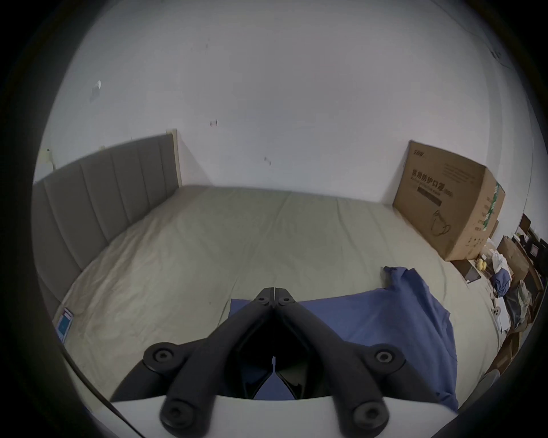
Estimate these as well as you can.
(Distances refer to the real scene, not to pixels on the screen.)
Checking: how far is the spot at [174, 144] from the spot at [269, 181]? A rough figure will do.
66 cm
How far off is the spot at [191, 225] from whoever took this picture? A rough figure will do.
58 cm
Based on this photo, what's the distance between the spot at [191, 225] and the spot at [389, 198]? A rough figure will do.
123 cm
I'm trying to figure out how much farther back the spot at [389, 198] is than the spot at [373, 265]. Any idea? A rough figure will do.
52 cm
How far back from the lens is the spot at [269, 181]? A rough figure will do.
97 cm
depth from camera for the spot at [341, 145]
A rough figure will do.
83 cm
